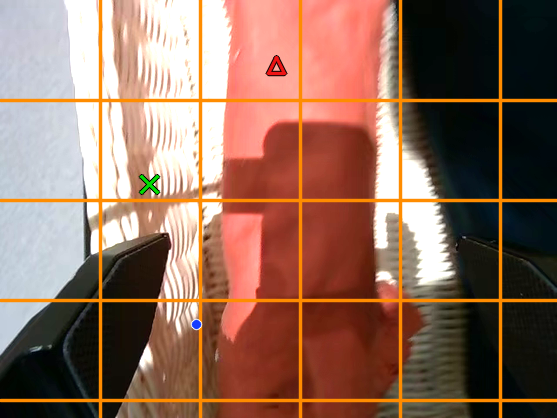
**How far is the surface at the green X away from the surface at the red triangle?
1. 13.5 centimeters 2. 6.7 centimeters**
2

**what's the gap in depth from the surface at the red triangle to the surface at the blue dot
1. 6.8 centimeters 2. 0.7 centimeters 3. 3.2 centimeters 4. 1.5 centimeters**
3

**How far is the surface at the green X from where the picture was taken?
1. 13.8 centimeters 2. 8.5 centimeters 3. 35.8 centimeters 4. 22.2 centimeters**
1

